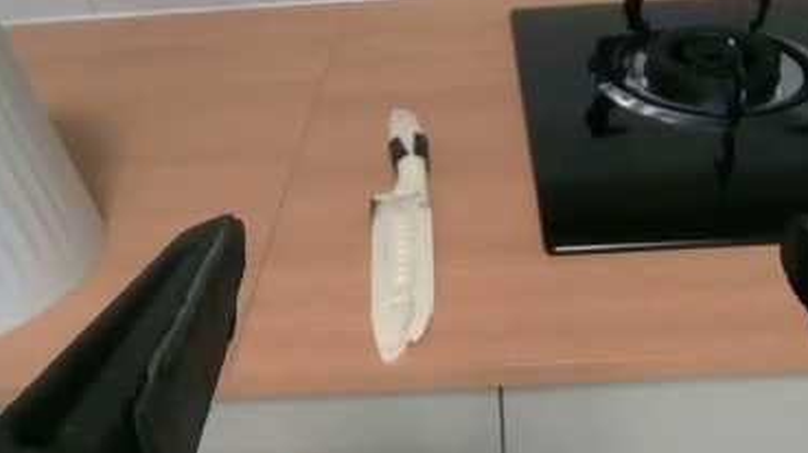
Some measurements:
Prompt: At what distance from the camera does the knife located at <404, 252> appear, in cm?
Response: 44

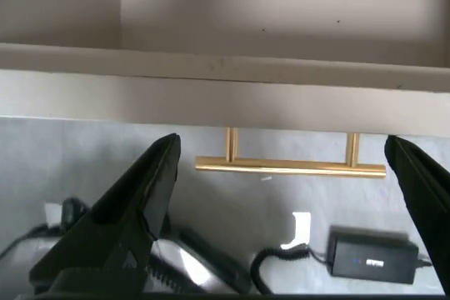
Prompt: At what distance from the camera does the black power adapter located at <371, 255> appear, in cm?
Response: 67

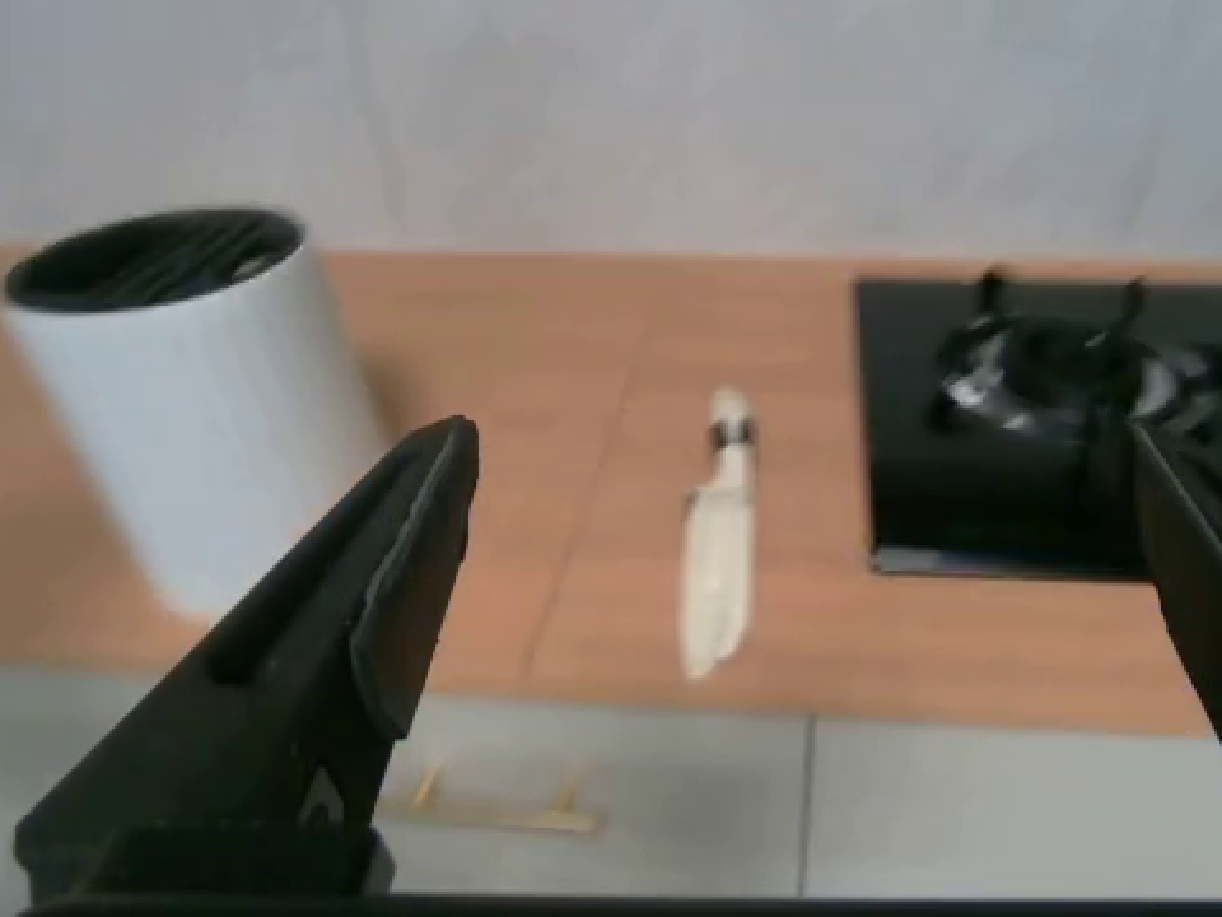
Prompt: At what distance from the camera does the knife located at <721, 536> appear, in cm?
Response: 49

